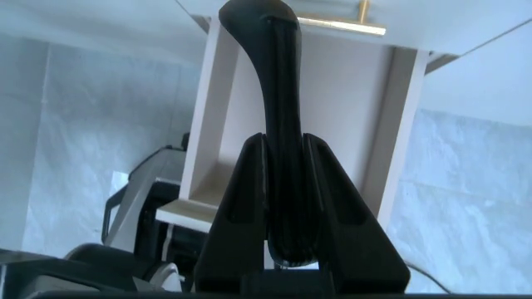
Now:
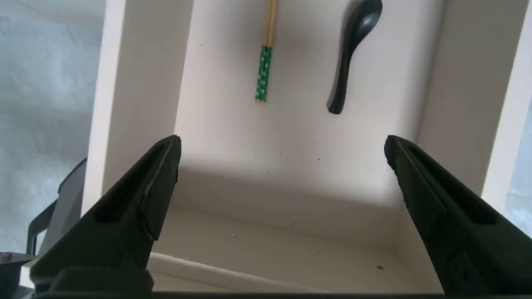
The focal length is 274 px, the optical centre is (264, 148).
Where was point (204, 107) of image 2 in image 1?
[241, 127]
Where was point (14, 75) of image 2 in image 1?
[85, 88]
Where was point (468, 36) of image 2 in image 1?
[394, 94]
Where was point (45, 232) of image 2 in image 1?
[118, 207]
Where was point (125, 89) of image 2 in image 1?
[207, 122]
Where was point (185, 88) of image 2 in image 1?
[230, 114]
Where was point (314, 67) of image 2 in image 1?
[309, 104]
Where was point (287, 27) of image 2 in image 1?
hidden
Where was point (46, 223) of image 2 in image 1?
[120, 201]
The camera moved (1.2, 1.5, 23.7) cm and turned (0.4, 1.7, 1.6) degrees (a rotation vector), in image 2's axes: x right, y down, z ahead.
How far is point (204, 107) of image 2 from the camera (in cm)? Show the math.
Same point in image 1: (241, 127)
Lens distortion: small
Corrected for the turn = (241, 127) rotated by (-0.4, -1.7, -1.6) degrees = (232, 130)
Parallax in x = 232 - 204 = 28 px
Pixels from centre = 232 - 264 = -32 px
Depth = (focal length * move right - pixels from centre * move ahead) / parallax = (274 * 1.2 - (-32) * 23.7) / 28 = (328.8 - (-758.4)) / 28 = 1087.2 / 28 = 38.8 cm
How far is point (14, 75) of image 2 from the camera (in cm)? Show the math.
Same point in image 1: (85, 88)
Lens distortion: small
Corrected for the turn = (85, 88) rotated by (-0.4, -1.7, -1.6) degrees = (72, 94)
Parallax in x = 72 - 14 = 58 px
Pixels from centre = 72 - 264 = -192 px
Depth = (focal length * move right - pixels from centre * move ahead) / parallax = (274 * 1.2 - (-192) * 23.7) / 58 = (328.8 - (-4550.4)) / 58 = 4879.2 / 58 = 84.1 cm
